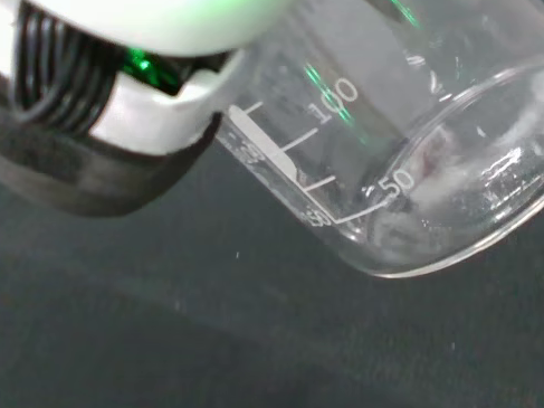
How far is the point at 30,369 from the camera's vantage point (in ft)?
0.94

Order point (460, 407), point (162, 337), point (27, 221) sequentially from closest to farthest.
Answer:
point (460, 407)
point (162, 337)
point (27, 221)

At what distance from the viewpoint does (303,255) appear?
0.884 ft

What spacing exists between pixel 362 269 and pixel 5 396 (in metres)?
0.16

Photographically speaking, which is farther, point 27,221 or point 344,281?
point 27,221

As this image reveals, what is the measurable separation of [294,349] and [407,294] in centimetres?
4.4

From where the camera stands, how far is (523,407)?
0.20 metres

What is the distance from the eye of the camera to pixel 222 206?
30.8cm

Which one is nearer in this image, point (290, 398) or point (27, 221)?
point (290, 398)

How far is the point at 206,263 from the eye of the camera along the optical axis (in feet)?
0.95

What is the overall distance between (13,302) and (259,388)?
14.6 centimetres

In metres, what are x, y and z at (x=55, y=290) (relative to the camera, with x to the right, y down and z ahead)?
(-0.100, 0.040, 0.316)

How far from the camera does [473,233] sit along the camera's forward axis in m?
0.24

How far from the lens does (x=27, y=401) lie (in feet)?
0.91

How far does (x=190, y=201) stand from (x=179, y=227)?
1.5 centimetres

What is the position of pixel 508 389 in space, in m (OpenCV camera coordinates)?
(0.070, 0.055, 0.202)

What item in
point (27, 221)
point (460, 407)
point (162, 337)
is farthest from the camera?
point (27, 221)

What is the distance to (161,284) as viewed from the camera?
291 mm

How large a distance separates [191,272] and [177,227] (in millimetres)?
31

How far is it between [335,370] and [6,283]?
184mm

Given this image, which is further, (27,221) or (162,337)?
(27,221)

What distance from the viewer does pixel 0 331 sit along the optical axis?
0.31 meters

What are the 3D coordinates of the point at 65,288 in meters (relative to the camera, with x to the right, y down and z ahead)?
(-0.095, 0.039, 0.314)
